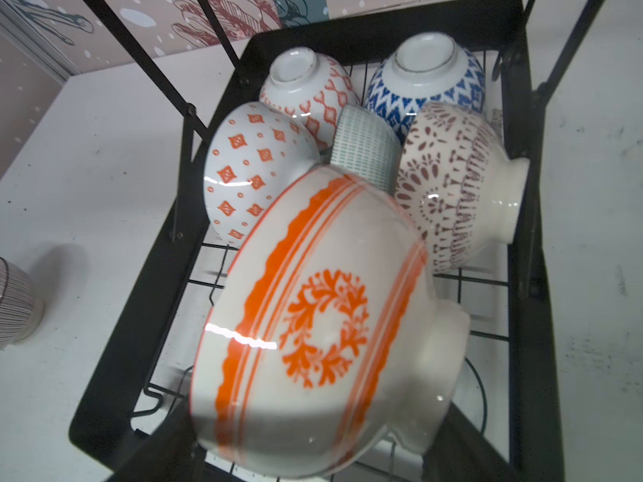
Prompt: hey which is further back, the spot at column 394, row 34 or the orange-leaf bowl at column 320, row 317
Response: The spot at column 394, row 34 is further.

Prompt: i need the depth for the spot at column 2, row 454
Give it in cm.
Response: Looks like 27.7 cm.

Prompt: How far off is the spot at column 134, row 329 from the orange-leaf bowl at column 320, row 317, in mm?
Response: Estimated: 226 mm.

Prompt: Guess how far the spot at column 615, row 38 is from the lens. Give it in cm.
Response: The spot at column 615, row 38 sits about 27.8 cm away.

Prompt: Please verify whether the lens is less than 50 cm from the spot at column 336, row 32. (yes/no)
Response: yes

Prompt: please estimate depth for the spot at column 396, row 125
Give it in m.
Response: Looks like 0.236 m.

